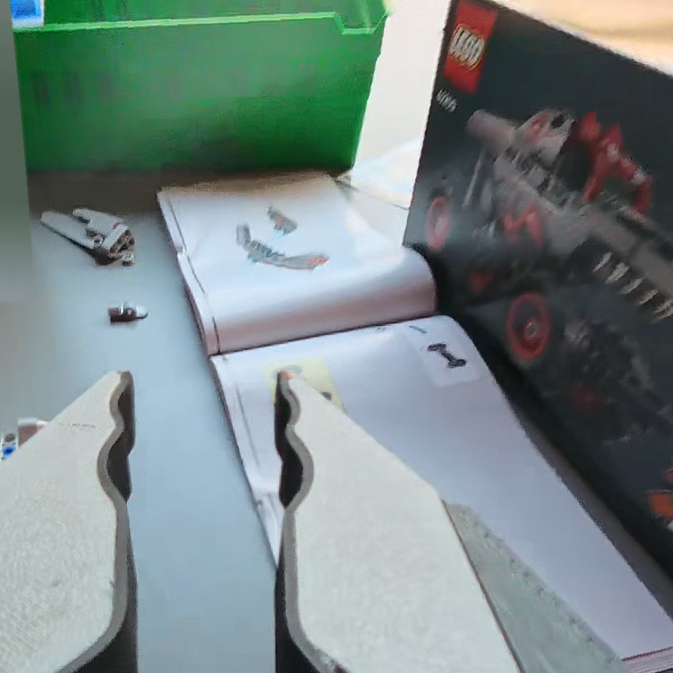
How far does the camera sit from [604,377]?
10.09 inches

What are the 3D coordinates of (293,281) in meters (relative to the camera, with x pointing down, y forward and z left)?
(-0.027, 0.341, 0.027)

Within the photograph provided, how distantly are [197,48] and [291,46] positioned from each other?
61 mm

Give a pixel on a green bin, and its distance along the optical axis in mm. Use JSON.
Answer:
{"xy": [188, 63], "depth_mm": 427}

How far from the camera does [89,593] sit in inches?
2.71

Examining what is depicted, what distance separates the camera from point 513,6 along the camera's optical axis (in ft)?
0.928

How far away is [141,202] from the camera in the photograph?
1.460ft

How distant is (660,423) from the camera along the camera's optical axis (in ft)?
0.775

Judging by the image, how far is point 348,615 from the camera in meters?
0.073

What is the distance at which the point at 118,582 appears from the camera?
0.071 m

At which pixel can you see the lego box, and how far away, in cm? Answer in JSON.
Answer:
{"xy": [659, 299], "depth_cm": 23.2}

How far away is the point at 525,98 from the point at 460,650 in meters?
0.250

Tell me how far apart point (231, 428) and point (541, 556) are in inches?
5.40

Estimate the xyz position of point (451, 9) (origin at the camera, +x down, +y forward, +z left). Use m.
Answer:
(-0.141, 0.318, -0.045)

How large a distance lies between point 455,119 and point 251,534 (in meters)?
0.216

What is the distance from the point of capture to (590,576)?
0.237m

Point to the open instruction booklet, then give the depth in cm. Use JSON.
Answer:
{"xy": [385, 417], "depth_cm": 28.6}
